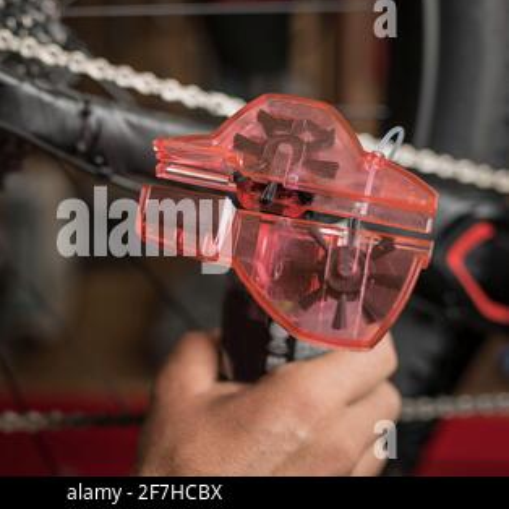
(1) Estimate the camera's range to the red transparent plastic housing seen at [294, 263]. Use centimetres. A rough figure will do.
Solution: about 54 cm
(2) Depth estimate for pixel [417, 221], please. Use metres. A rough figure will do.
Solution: about 0.53 m
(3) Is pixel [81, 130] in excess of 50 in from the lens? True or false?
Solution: false
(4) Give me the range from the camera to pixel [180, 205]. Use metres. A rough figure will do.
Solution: about 0.54 m
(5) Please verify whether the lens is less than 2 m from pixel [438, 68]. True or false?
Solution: true
